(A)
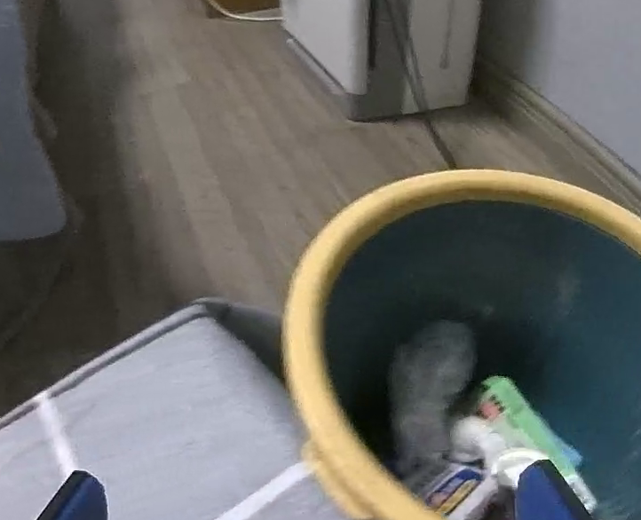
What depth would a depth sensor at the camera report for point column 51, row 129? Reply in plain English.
That's 27.6 inches.
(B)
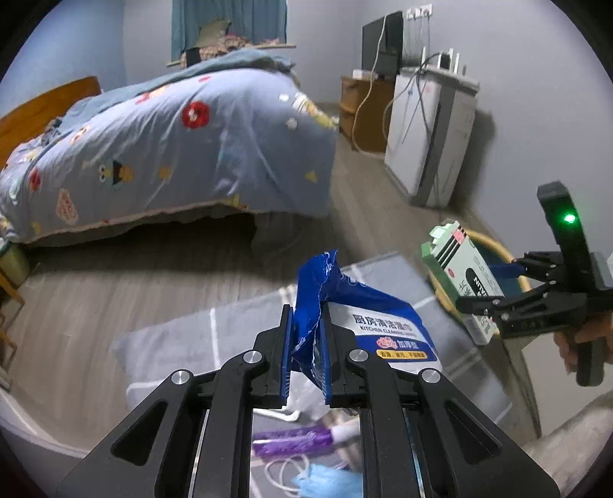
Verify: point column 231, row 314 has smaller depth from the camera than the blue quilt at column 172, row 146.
Yes.
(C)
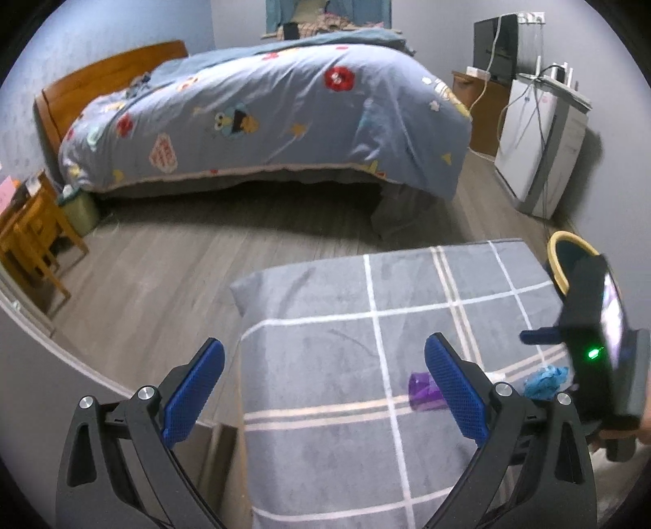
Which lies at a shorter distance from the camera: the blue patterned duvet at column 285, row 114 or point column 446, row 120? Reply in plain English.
Point column 446, row 120 is closer to the camera.
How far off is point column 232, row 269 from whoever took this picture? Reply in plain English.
Close to 26.9 inches.
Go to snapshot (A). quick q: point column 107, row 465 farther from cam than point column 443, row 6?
No.
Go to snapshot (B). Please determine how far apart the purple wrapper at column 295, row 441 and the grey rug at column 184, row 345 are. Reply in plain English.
About 8.1 inches.
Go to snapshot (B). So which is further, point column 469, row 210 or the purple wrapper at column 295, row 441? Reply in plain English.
That's point column 469, row 210.
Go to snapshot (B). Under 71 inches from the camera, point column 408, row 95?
Yes.
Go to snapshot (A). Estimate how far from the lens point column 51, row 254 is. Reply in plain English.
Depth: 23.8 inches.
